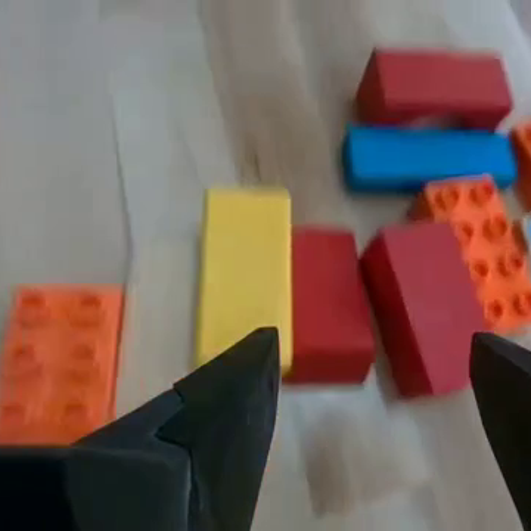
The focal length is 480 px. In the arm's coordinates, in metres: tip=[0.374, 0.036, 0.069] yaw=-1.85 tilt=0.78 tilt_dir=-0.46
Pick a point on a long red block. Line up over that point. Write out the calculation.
Long red block: pixel (334, 338)
Going straight down, the gripper lands at: (328, 396)
Gap right in the picture ≈ -0.002 m
Gap up in the picture ≈ 0.016 m
Picture right, in the arm's axes = (cos(yaw), sin(yaw)) = (cos(-1.85), sin(-1.85)) = (-0.276, -0.961)
Picture up, in the arm's axes = (-sin(yaw), cos(yaw)) = (0.961, -0.276)
Move = gap right · picture right + gap up · picture up = -0.002 · (-0.276, -0.961) + 0.016 · (0.961, -0.276) = (0.016, -0.002) m
Target = tip + move = (0.374, 0.036) + (0.016, -0.002) = (0.390, 0.034) m
Length of the move = √(0.016² + (-0.002)²) = 0.016 m
Lined up to begin with (within 0.02 m)? 0.016 < 0.02, so yes
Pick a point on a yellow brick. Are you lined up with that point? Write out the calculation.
Yellow brick: pixel (245, 294)
Going straight down, the gripper lands at: (328, 396)
Gap right in the picture ≈ -0.033 m
Gap up in the picture ≈ 0.027 m
Picture right, in the arm's axes = (cos(yaw), sin(yaw)) = (cos(-1.85), sin(-1.85)) = (-0.276, -0.961)
Picture up, in the arm's axes = (-sin(yaw), cos(yaw)) = (0.961, -0.276)
Move = gap right · picture right + gap up · picture up = -0.033 · (-0.276, -0.961) + 0.027 · (0.961, -0.276) = (0.035, 0.024) m
Target = tip + move = (0.374, 0.036) + (0.035, 0.024) = (0.409, 0.060) m
Length of the move = √(0.035² + 0.024²) = 0.042 m
Lined up (within 0.02 m)? 0.042 ≥ 0.02, so no
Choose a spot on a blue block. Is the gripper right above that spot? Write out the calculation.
Blue block: pixel (396, 160)
Going straight down, the gripper lands at: (328, 396)
Gap right in the picture ≈ 0.024 m
Gap up in the picture ≈ 0.094 m
Picture right, in the arm's axes = (cos(yaw), sin(yaw)) = (cos(-1.85), sin(-1.85)) = (-0.276, -0.961)
Picture up, in the arm's axes = (-sin(yaw), cos(yaw)) = (0.961, -0.276)
Move = gap right · picture right + gap up · picture up = 0.024 · (-0.276, -0.961) + 0.094 · (0.961, -0.276) = (0.084, -0.049) m
Target = tip + move = (0.374, 0.036) + (0.084, -0.049) = (0.458, -0.013) m
Length of the move = √(0.084² + (-0.049)²) = 0.097 m
Lined up (within 0.02 m)? 0.097 ≥ 0.02, so no
